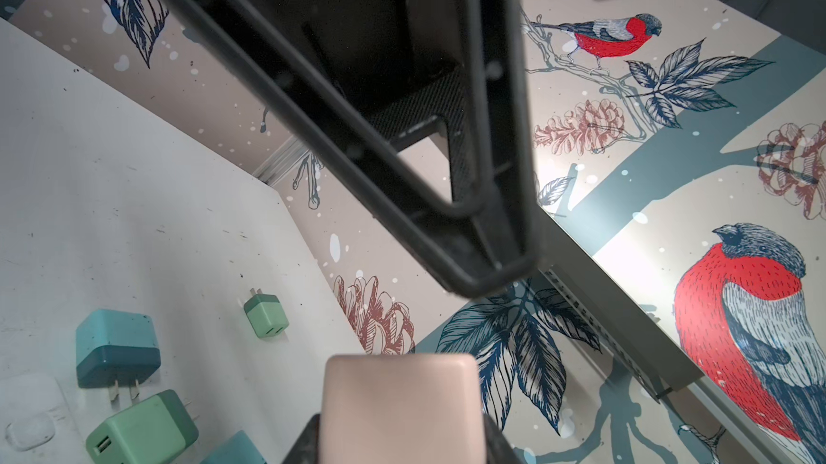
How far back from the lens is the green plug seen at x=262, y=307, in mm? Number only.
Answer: 397
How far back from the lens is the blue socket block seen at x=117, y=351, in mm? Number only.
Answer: 221
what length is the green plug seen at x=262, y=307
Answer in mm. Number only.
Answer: 61
